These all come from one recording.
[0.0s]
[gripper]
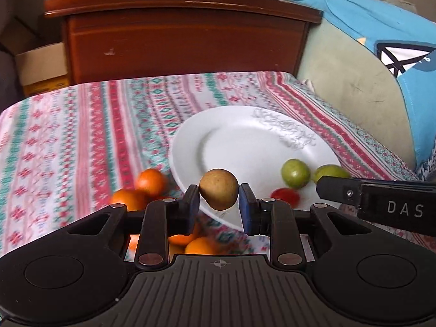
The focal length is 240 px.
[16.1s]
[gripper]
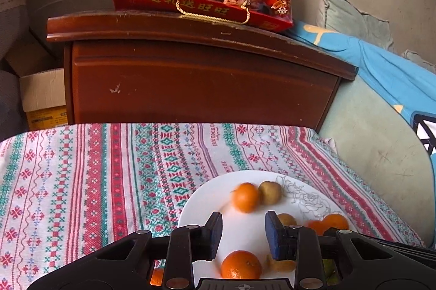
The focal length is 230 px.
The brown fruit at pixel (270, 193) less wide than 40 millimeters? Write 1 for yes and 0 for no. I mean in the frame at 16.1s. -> 1
